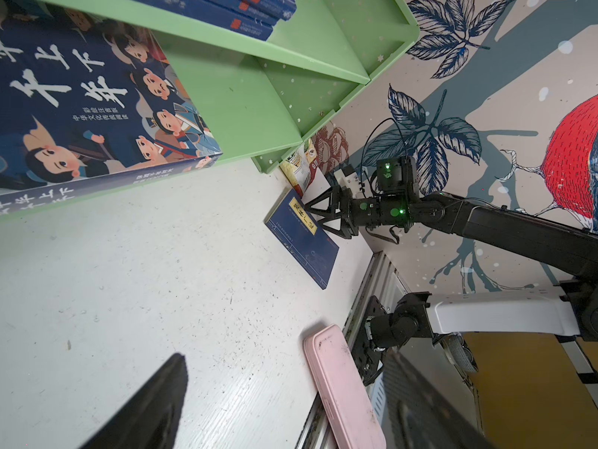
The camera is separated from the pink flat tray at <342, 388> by 430 mm.
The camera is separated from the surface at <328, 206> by 534 mm.
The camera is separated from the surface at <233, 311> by 376 mm.
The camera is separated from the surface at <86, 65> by 199 mm.
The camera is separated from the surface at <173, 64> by 311 mm.
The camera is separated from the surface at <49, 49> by 182 mm.
